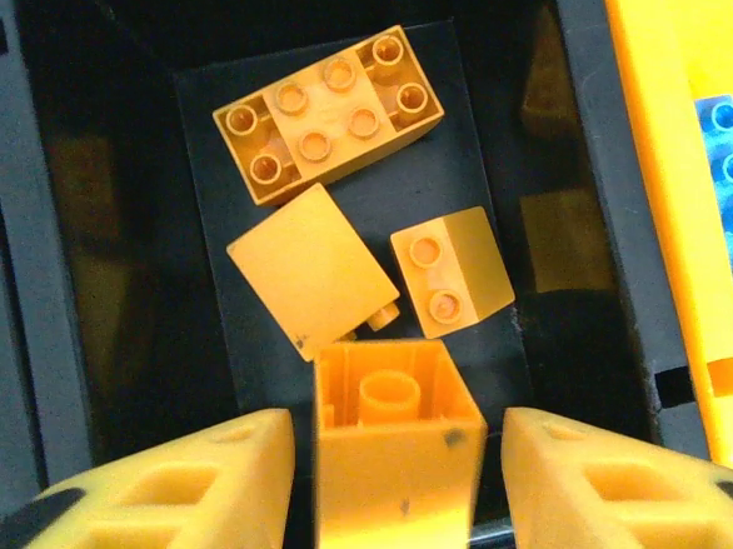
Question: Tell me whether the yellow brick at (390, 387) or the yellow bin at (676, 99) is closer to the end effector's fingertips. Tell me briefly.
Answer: The yellow brick — that one's closer.

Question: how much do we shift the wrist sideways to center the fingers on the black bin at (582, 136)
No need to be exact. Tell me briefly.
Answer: Roughly 4 cm right.

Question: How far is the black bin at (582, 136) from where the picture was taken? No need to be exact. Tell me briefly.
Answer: Around 10 cm.

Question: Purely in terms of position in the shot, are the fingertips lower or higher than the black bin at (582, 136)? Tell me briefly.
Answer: In the shot, the fingertips appear lower than the black bin at (582, 136).

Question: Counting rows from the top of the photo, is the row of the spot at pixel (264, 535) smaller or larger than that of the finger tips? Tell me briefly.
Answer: The row number is larger for the spot at pixel (264, 535).

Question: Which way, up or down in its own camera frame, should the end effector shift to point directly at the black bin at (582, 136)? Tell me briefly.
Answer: Up, as the camera sees it.

